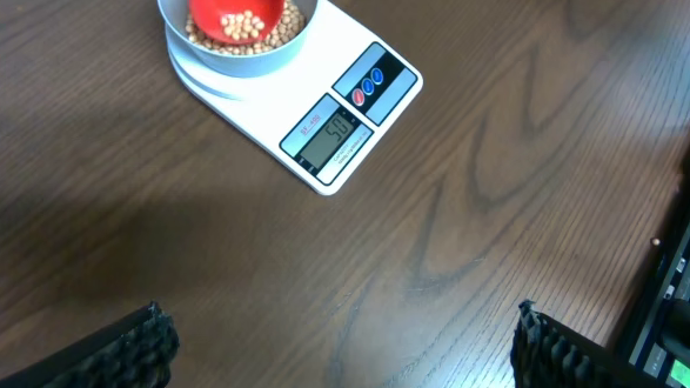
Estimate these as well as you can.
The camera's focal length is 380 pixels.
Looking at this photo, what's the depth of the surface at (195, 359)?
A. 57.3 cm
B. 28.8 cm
B. 28.8 cm

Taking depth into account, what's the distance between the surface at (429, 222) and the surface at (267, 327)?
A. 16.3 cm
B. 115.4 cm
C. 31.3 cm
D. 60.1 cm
A. 16.3 cm

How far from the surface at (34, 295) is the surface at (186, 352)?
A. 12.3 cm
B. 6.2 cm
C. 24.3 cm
A. 12.3 cm

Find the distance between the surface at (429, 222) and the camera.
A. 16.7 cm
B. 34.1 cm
B. 34.1 cm

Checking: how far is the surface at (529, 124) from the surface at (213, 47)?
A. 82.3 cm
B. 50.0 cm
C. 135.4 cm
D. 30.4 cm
D. 30.4 cm

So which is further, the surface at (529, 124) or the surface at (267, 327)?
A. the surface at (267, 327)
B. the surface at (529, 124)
B. the surface at (529, 124)

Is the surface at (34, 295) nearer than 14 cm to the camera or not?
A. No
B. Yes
A. No

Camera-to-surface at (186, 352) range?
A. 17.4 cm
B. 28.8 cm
B. 28.8 cm

